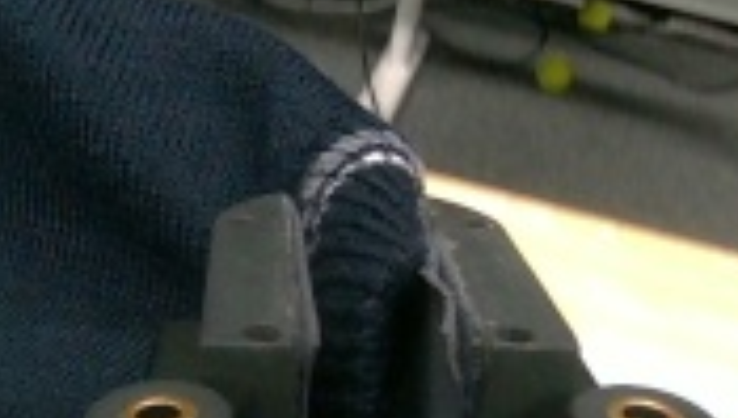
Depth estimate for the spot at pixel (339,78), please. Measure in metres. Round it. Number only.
1.60
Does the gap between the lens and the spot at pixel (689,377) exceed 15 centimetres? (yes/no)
Yes
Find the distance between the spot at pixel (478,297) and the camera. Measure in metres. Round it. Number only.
0.09
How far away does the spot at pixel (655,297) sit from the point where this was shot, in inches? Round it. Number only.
15
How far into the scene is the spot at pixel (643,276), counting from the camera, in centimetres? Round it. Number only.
38
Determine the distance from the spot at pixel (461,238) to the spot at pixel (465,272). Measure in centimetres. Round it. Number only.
1
